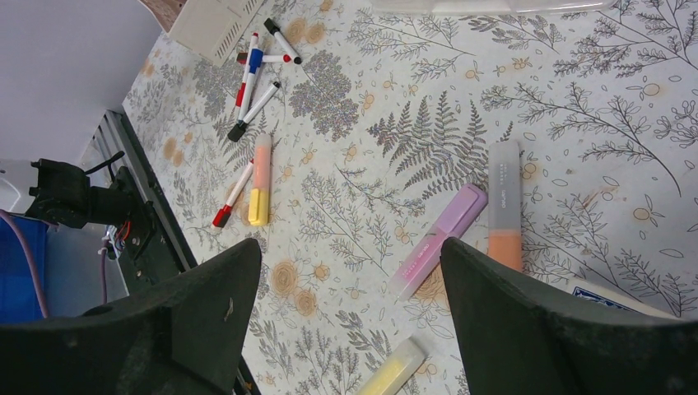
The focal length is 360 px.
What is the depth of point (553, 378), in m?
0.066
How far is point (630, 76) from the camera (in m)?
0.259
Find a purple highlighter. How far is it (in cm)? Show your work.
Position in the image: (463, 209)
Endpoints: (397, 294), (479, 189)
Apparent span = √((479 − 397)² + (294 − 189)²) = 133 px
Physical span ≈ 11.4 cm
Depth = focal length × physical span ÷ apparent span = 360 × 11.4 ÷ 133 = 30.9 cm
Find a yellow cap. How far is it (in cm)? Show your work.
Position in the image: (258, 216)
Endpoints: (258, 188), (258, 225)
Apparent span = 225 − 188 = 37 px
Physical span ≈ 4.5 cm
Depth = focal length × physical span ÷ apparent span = 360 × 4.5 ÷ 37 = 43.8 cm
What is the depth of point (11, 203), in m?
0.482
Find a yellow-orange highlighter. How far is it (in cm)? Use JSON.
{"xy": [391, 376], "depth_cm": 30.2}
